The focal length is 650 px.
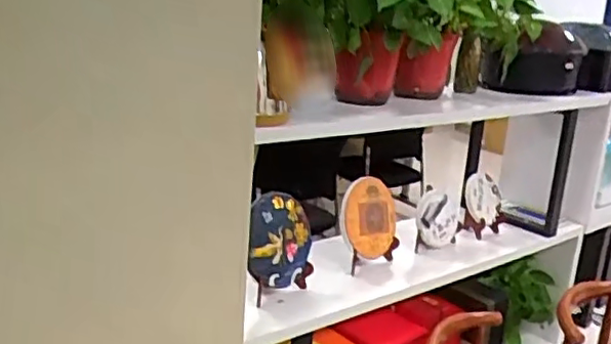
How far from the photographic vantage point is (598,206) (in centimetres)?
187.1

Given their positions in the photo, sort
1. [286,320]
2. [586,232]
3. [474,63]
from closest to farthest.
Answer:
[286,320], [474,63], [586,232]

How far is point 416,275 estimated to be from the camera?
56.59 inches

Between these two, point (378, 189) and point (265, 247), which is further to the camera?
point (378, 189)

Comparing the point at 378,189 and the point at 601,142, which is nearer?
the point at 378,189

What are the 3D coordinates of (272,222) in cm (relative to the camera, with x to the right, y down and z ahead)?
(-6.4, 9.8, 124.8)

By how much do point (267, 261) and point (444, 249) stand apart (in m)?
0.561

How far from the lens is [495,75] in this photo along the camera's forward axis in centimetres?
157.7

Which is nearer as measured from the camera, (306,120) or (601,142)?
(306,120)

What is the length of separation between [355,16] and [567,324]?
2.888ft

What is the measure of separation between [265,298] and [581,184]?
1.009 meters

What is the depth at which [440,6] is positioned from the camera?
124.1 centimetres

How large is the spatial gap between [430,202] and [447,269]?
171 millimetres

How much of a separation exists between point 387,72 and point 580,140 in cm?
70.9

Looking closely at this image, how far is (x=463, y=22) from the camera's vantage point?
1.370 m

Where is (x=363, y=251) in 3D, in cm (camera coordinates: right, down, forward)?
(12.9, 17.7, 143.6)

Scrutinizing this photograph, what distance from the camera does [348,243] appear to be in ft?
4.710

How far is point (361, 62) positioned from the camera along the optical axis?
49.70 inches

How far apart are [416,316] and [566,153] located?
604mm

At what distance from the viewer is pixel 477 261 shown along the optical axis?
5.073 feet

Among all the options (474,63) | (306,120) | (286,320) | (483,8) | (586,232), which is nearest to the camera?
(306,120)

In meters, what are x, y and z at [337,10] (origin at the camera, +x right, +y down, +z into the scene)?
(0.061, -0.307, 1.228)

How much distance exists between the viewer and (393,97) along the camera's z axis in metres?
1.439
